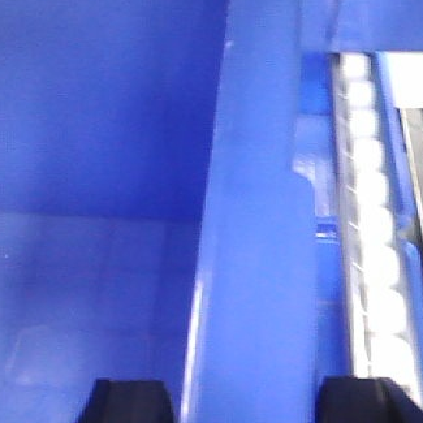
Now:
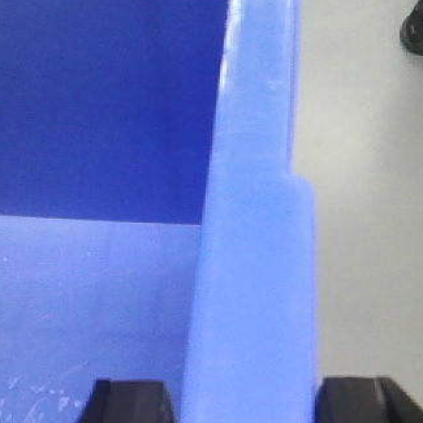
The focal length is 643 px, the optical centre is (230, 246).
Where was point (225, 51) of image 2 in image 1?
[224, 48]
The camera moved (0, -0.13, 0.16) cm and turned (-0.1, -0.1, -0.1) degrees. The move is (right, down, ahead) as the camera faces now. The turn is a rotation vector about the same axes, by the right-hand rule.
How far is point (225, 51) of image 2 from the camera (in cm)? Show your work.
Match in image 1: (224, 48)
Lens distortion: small
Without the rotation = (224, 48) rotated by (0.1, 0.1, 0.1) degrees = (225, 47)
Disparity in y = 47 − 51 = -4 px, too small to triangulate
Depth ≈ 14.4 cm
